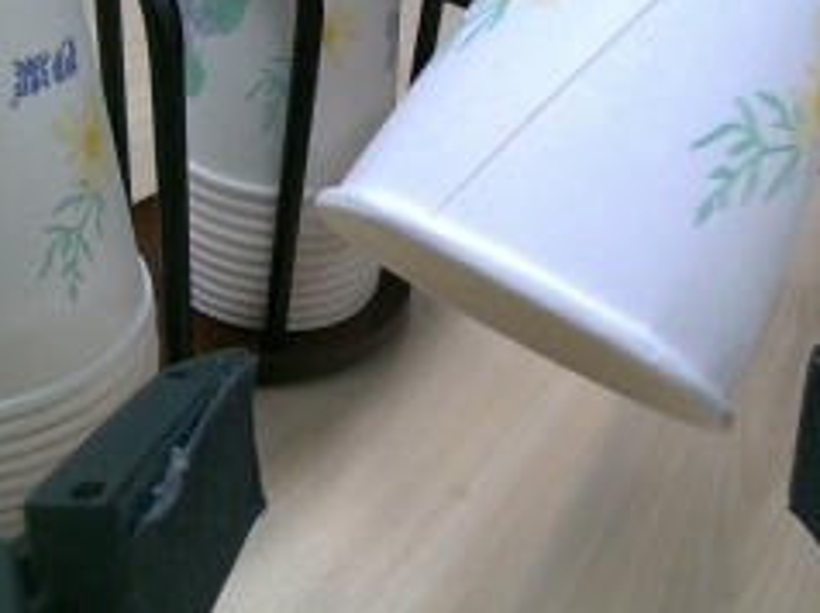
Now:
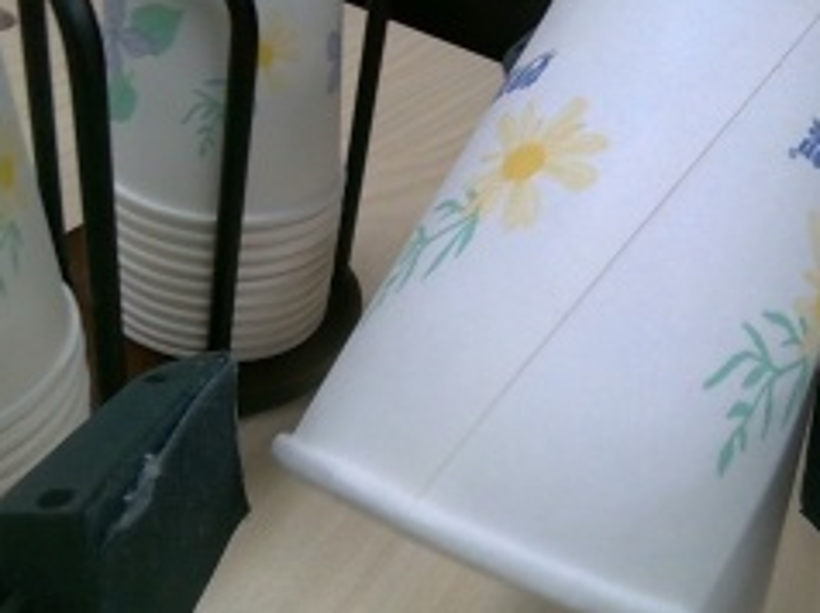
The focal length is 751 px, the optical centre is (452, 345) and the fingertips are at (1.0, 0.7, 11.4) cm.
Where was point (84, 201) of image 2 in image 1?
[159, 173]
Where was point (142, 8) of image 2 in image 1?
out of view
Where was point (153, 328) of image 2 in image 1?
[216, 298]
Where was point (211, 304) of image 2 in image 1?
[271, 275]
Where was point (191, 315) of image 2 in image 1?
[252, 285]
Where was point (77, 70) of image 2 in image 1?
[158, 46]
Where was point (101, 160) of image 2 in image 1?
[178, 132]
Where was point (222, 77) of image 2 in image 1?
[287, 50]
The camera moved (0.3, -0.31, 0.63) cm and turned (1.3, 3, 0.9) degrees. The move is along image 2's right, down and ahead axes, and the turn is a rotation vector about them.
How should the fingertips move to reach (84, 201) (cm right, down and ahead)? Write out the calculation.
In image 1: (159, 173)
Lens distortion: small
With the camera's turn undone = (159, 173) rotated by (-1.3, -3, -0.9) degrees = (112, 192)
Shift in x = 112 - 84 = 28 px
Pixels from centre = 112 - 452 = -340 px
Depth = (focal length * move right - pixels from centre * move ahead) / shift = (751 * 0.3 - (-340) * 0.63) / 28 = (225.3 - (-214.2)) / 28 = 439.5 / 28 = 15.7 cm
Right of the camera = (x - centre x) * depth / focal length = (84 - 452) * 15.7 / 751 = -7.7 cm
Down from the camera = (y - centre y) * depth / focal length = (201 - 345) * 15.7 / 751 = -3.0 cm
From the fingertips = (right, down, depth) - fingertips = (-7.7, -3.0, 15.7) - (1.0, 0.7, 11.4) = (-8.7, -3.7, 4.3) cm
Would the fingertips close on that exact spot? no
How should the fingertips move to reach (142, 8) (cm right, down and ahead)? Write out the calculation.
In image 1: out of view, so can't triangulate
Depth by eye ≈ 17.0 cm
Right of the camera = (x - centre x) * depth / focal length = (142 - 452) * 17.0 / 751 = -7.0 cm
Down from the camera = (y - centre y) * depth / focal length = (8 - 345) * 17.0 / 751 = -7.6 cm
From the fingertips = (right, down, depth) - fingertips = (-7.0, -7.6, 17.0) - (1.0, 0.7, 11.4) = (-8.0, -8.3, 5.6) cm
Would the fingertips close on that exact spot? no
